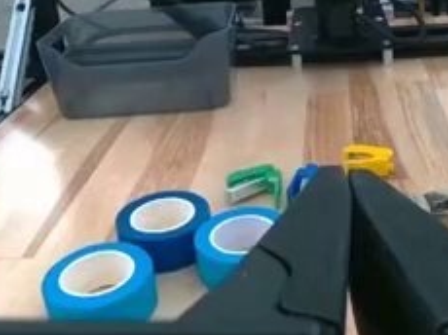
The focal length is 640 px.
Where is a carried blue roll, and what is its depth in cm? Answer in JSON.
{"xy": [228, 236], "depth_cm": 39.9}
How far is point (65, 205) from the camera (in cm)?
48.5
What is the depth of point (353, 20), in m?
0.75
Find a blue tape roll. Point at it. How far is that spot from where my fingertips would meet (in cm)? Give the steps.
Where the fingertips would meet: pixel (348, 193), depth ≈ 10.9 cm
Blue tape roll: pixel (98, 287), depth ≈ 36.2 cm
Forward = object depth - fingertip depth = 36.2 - 10.9 = 25.3 cm
Right of the fingertips ≈ -11.9 cm
Down from the fingertips ≈ 9.7 cm
Distance = sqrt(forward^2 + right^2 + down^2) = sqrt(25.3^2 + (-11.9)^2 + 9.7^2) = 29.6 cm
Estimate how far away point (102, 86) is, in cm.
63.9
